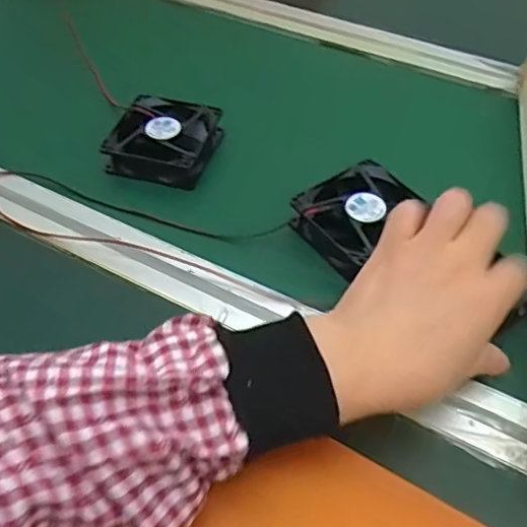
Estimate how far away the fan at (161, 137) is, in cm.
51.6
